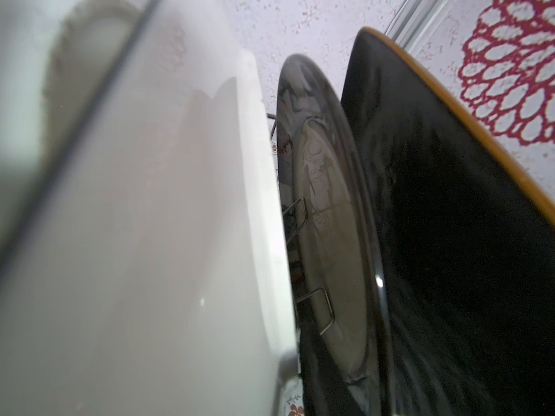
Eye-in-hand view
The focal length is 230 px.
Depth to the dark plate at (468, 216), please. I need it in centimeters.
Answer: 10 cm
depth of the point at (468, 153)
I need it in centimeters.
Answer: 9 cm
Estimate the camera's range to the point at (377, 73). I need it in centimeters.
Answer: 14 cm
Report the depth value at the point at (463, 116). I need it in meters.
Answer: 0.09 m
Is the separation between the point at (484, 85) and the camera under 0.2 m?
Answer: No
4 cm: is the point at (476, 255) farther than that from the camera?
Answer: Yes
